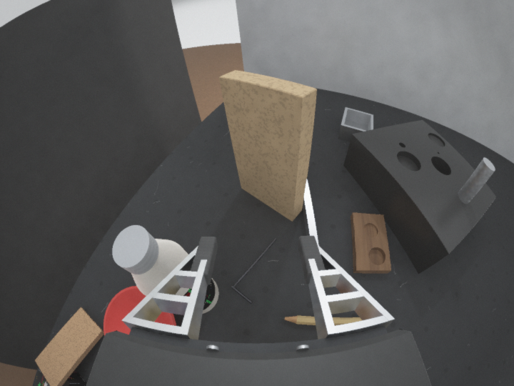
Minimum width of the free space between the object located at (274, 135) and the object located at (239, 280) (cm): 3
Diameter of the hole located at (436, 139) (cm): 4
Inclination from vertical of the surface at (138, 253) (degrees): 90
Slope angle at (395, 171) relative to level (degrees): 0
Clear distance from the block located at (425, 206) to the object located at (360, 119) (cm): 2
